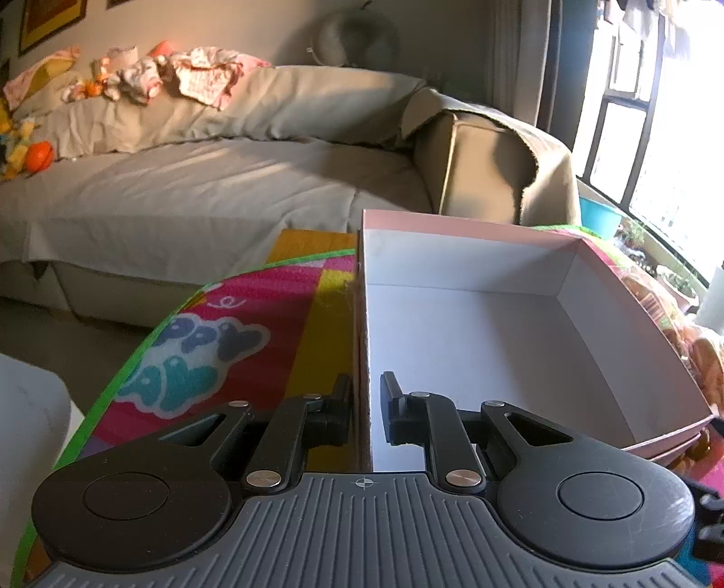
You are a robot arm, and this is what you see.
- As seen in the photo, which lies farther from the camera: the surface at <271, 125> or the surface at <261, 466>?
- The surface at <271, 125>.
- Say how far the surface at <261, 466> is from the grey-covered sofa near <217, 181>. Answer in cm.
- 76.0 cm.
- How far would I have to move to get from the surface at <340, 467> to the surface at <258, 132> in a straight line? Answer in cm.
- 118.3 cm.
- From the camera, how far is the grey-covered sofa near <217, 181>? Answer in cm.
- 68.7 cm.
- how far the surface at <259, 260> from the surface at <277, 277>
Answer in cm.
- 40.7 cm.
